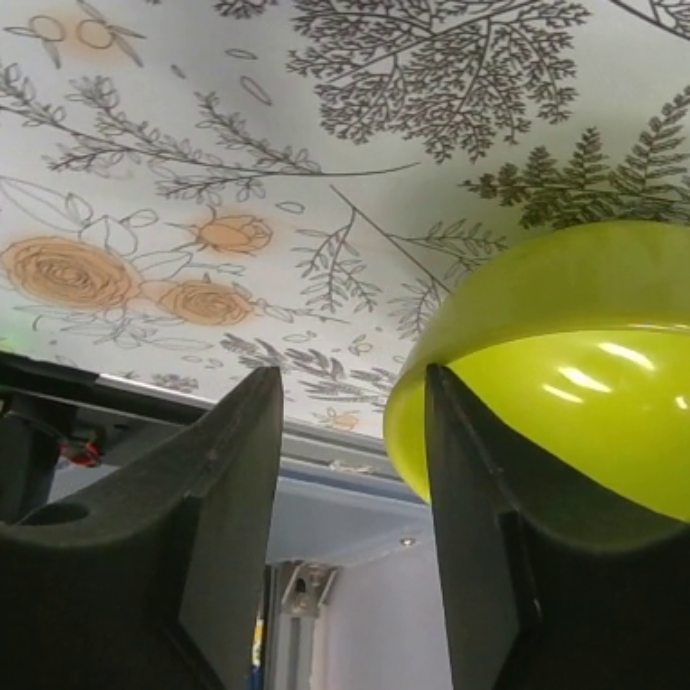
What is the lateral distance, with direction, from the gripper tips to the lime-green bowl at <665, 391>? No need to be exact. The TCP must translate sideways to align with the lime-green bowl at <665, 391>, by 82 mm to the right.
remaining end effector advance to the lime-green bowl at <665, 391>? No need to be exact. Measured along the approach axis, the fingertips are short of the lime-green bowl at <665, 391> by 18 mm.
